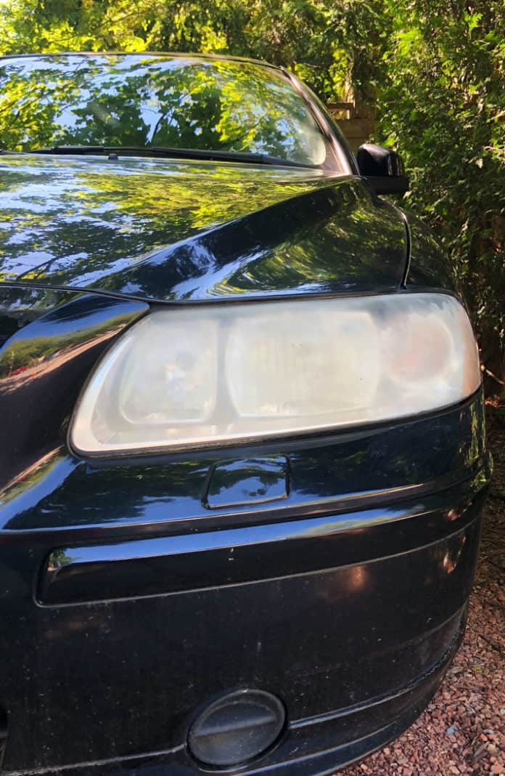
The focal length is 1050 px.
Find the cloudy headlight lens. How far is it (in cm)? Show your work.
Location: (275, 372)
Edge pixels: (80, 399), (473, 341)
Size in the image = sqrt((473 - 80)^2 + (399 - 341)^2) = 397 px
True size: about 54.1 cm
Depth = focal length * true size / size in the image = 1050 * 54.1 / 397 = 143.1 cm
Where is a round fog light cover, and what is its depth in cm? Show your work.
Location: (236, 728)
Edge pixels: (190, 751), (283, 705)
Size in the image = sqrt((283 - 190)^2 + (751 - 705)^2) = 104 px
True size: about 14.0 cm
Depth = focal length * true size / size in the image = 1050 * 14.0 / 104 = 141.3 cm
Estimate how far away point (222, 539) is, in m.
1.35
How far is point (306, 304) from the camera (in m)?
1.44
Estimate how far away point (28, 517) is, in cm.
132.7
